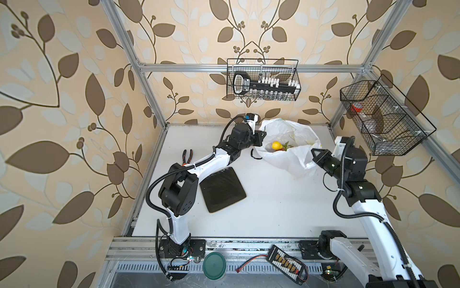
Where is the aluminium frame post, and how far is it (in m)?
(117, 19), 0.768 m
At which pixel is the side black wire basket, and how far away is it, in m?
(389, 126), 0.748 m
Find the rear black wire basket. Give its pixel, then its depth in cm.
(281, 83), 83.7 cm
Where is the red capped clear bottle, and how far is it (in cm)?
(357, 107), 89.4 cm
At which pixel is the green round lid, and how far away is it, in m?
(214, 263), 0.631 m
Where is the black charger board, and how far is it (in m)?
(292, 268), 0.696 m
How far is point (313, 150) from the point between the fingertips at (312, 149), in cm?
1.7
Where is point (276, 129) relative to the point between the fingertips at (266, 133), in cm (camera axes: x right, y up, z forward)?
6.4, 2.5, 5.7
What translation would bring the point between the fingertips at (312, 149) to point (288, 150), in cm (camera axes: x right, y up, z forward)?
-7.6, -1.2, 9.7
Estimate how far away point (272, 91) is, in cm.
87.8
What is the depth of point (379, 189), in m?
0.853
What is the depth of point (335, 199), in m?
0.527
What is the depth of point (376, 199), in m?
0.491
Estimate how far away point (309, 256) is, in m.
0.733
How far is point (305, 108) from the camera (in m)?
1.173
